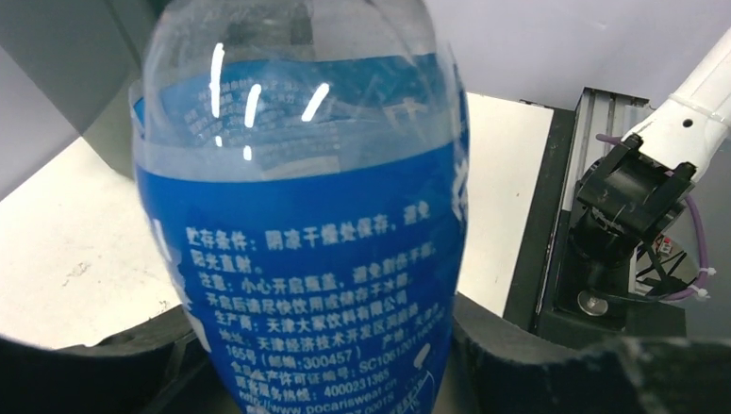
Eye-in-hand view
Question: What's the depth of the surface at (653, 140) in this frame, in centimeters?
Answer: Roughly 35.5 cm.

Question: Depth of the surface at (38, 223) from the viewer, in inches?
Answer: Estimated at 21.5 in.

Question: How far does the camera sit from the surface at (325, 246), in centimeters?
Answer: 6.2 cm from the camera.

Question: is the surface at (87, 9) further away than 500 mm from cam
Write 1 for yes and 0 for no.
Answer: 0

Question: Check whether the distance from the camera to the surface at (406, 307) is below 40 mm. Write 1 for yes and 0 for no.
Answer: 0

